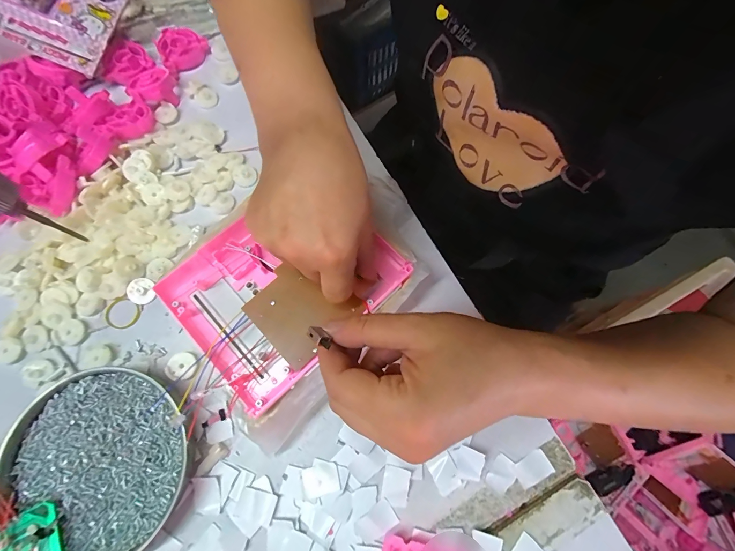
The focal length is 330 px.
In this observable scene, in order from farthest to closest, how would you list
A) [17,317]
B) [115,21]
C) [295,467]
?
1. [115,21]
2. [17,317]
3. [295,467]

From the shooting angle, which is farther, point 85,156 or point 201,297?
point 85,156

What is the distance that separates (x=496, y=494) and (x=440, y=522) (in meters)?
0.05

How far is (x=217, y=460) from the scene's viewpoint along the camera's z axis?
258mm

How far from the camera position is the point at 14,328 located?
28.5 centimetres

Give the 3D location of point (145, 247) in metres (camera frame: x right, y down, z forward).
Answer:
(-0.208, -0.027, 0.306)

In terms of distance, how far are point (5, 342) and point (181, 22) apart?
38.2 centimetres

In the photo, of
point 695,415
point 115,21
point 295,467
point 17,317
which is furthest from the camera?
point 115,21

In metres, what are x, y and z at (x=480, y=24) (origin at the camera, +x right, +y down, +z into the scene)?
(0.066, -0.146, 0.190)

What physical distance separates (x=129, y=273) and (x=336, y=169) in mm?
231

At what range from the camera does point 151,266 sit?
0.30 metres

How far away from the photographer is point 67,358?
0.28 metres

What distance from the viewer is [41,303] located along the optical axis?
0.29 m

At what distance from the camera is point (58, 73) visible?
0.34 metres

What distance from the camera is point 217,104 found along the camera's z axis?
14.33 inches

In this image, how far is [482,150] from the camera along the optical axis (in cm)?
23.2

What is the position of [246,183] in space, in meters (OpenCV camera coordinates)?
(-0.123, -0.095, 0.335)

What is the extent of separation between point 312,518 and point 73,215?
0.33 meters

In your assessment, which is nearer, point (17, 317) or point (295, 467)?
point (295, 467)

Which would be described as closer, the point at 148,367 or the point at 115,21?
the point at 148,367

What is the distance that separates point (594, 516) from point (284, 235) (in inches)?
11.90

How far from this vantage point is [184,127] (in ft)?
1.16

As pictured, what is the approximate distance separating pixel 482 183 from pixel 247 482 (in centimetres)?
29.5
